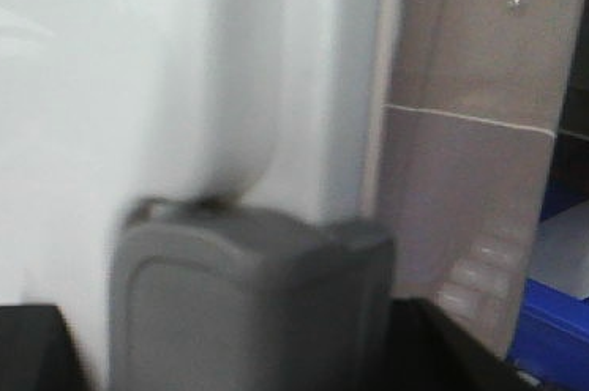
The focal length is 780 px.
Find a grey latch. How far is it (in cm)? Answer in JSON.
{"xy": [248, 312], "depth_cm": 7.5}
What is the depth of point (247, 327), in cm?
7.6
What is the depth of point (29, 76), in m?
0.105
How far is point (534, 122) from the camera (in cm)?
11.8
